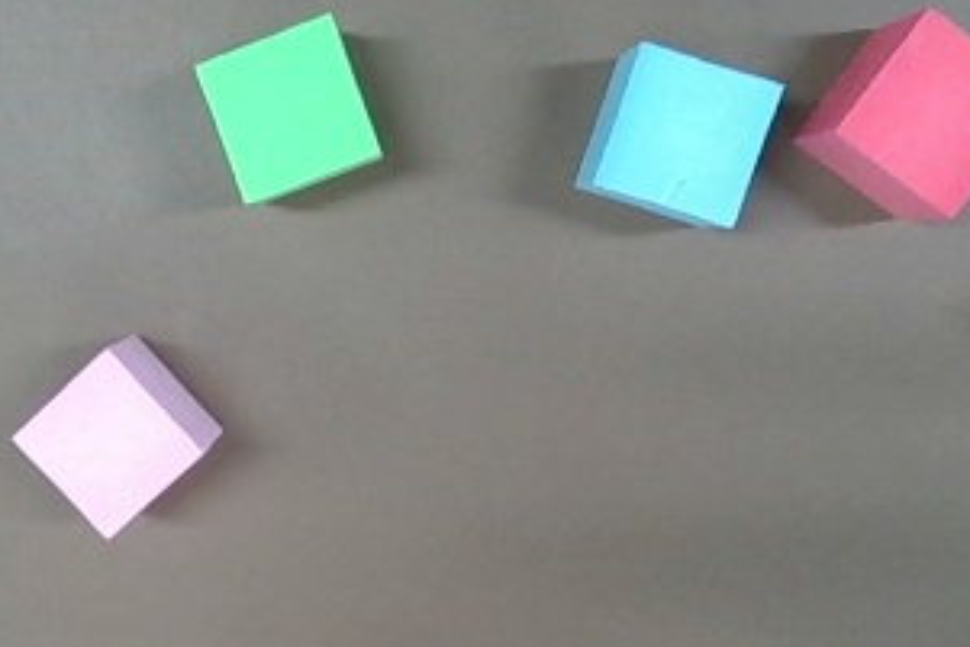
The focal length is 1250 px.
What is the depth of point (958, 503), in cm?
58.5
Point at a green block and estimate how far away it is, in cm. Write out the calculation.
Pixel: (285, 98)
Endpoints: (264, 40), (315, 182)
Apparent size = √((315 - 264)² + (182 - 40)²) = 151 px
Real size ≈ 6.0 cm
Depth = focal length · real size / apparent size = 1250 · 6.0 / 151 = 49.7 cm
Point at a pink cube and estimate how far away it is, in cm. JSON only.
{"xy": [923, 114], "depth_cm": 49.8}
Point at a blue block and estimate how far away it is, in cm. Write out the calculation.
Pixel: (688, 120)
Endpoints: (602, 111), (759, 160)
Apparent size = √((759 - 602)² + (160 - 111)²) = 164 px
Real size ≈ 6.6 cm
Depth = focal length · real size / apparent size = 1250 · 6.6 / 164 = 50.3 cm
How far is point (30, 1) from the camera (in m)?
0.56
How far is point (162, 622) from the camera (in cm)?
61.7
